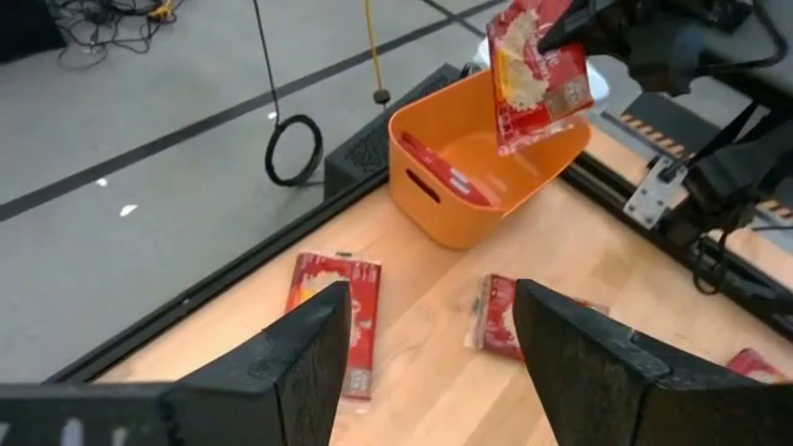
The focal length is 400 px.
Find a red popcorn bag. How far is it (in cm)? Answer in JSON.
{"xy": [540, 82], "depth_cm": 38.7}
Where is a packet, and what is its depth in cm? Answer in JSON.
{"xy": [491, 338], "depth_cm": 46.8}
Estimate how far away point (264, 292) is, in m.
0.465
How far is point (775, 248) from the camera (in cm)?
65.1
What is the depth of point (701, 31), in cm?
30.8
